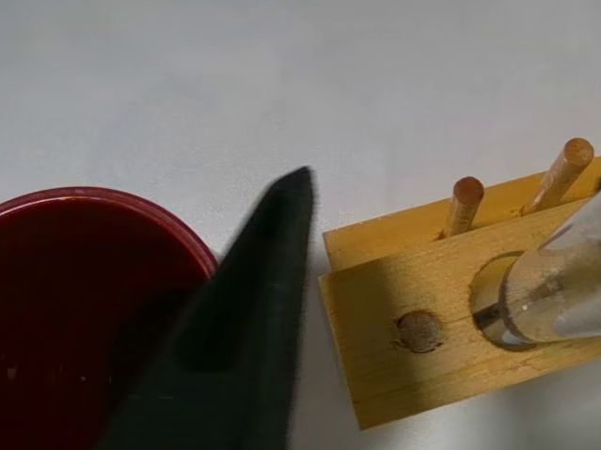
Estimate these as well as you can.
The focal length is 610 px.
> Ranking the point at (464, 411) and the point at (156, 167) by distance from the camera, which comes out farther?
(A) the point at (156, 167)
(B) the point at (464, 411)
A
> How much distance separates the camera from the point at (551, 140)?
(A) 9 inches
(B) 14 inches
A
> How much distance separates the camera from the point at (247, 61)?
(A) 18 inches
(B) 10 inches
B
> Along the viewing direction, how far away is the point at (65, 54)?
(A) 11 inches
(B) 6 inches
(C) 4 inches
A
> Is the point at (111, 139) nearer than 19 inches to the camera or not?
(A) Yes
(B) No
A
